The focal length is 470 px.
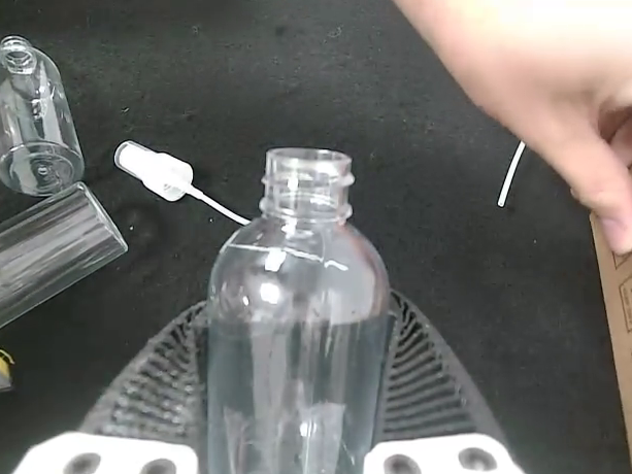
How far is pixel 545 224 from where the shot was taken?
10.06 inches

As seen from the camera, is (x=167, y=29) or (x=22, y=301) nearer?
(x=22, y=301)

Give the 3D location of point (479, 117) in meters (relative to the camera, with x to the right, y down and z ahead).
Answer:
(0.100, -0.073, 0.287)

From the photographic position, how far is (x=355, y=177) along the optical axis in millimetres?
267

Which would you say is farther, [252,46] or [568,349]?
[252,46]

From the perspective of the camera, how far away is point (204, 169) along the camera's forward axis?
0.27 m

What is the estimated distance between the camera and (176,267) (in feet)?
0.79

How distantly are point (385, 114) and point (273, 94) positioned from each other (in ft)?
0.23

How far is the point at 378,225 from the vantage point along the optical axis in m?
0.25

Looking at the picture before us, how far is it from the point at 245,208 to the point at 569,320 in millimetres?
175

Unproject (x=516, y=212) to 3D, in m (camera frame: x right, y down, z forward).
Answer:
(0.110, -0.013, 0.258)

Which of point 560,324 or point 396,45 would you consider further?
point 396,45

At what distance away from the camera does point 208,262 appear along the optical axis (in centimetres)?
24.4

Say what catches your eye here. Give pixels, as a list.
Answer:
- standing bottle (298, 232)

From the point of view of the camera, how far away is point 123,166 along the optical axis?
0.853 feet

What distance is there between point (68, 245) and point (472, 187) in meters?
0.22

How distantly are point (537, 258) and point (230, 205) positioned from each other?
0.545 feet

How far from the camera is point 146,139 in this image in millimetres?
277
